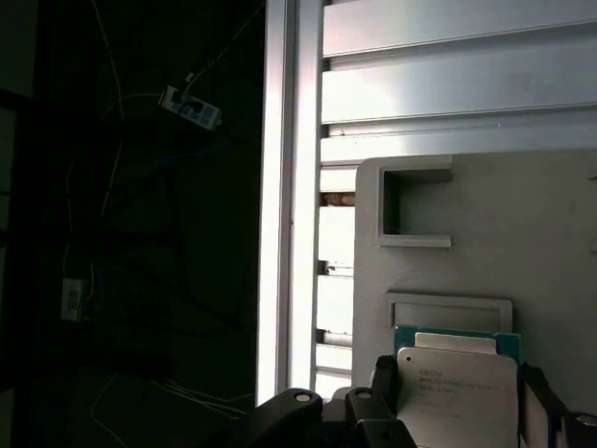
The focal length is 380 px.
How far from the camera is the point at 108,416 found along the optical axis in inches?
49.33

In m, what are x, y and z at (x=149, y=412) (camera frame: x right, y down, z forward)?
(-0.476, 0.600, 1.185)

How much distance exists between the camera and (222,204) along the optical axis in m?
1.076

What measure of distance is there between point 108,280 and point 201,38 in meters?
0.816

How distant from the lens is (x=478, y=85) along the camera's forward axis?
0.492ft

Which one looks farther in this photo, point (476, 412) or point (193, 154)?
point (193, 154)

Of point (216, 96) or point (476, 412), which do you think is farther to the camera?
point (216, 96)

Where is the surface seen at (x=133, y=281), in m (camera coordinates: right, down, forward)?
(-0.527, 0.184, 1.204)

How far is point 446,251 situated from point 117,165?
1.271m

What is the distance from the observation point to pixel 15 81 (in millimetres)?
1206

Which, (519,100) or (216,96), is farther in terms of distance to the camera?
(216,96)

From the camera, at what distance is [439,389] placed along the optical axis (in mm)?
133

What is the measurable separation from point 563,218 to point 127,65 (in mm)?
1349

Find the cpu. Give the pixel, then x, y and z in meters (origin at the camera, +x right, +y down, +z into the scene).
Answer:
(458, 402), at (0.056, 0.062, 0.131)

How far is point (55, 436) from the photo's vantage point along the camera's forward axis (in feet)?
4.376

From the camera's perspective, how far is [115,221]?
1.232 m

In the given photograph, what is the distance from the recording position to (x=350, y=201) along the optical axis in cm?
17.0

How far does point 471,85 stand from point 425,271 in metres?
0.076
